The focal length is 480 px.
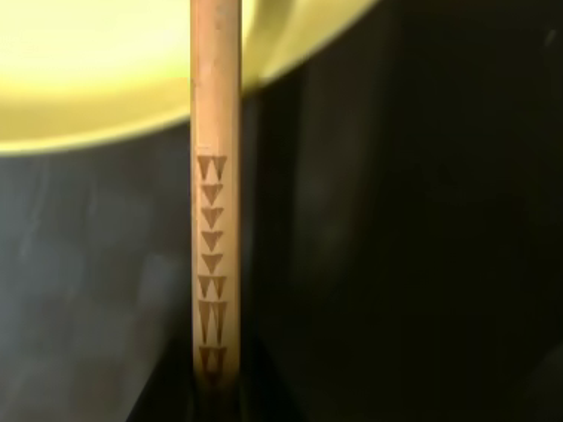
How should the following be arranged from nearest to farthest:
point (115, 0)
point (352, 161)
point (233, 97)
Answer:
point (233, 97), point (115, 0), point (352, 161)

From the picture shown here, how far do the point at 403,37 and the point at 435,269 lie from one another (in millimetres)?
53

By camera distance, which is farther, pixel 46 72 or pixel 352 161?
pixel 352 161

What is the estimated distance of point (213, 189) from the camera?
6.8 cm

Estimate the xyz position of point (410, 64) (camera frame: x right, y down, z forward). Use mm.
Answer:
(28, -32, 111)

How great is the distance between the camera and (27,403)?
97 millimetres

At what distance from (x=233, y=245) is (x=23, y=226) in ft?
0.165

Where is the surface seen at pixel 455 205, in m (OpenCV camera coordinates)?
(0.040, -0.001, 0.119)

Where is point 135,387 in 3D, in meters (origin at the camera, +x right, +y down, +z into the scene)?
(-0.032, 0.039, 0.103)

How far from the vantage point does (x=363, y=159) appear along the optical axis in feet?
0.363

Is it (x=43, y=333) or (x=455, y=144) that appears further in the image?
(x=455, y=144)

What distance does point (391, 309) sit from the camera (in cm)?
11.8

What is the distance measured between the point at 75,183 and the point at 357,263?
0.212ft

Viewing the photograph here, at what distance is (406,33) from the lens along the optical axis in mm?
110

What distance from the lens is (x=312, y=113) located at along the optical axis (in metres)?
0.106

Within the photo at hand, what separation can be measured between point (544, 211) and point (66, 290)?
11.3cm

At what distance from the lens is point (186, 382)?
7.8 cm

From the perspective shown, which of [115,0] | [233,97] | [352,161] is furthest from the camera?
[352,161]

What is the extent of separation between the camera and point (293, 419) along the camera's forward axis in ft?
0.220

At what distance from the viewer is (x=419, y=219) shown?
11.7cm

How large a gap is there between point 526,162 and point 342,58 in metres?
0.052

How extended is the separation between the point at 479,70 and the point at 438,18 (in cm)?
1.5

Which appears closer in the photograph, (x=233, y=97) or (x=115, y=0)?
(x=233, y=97)
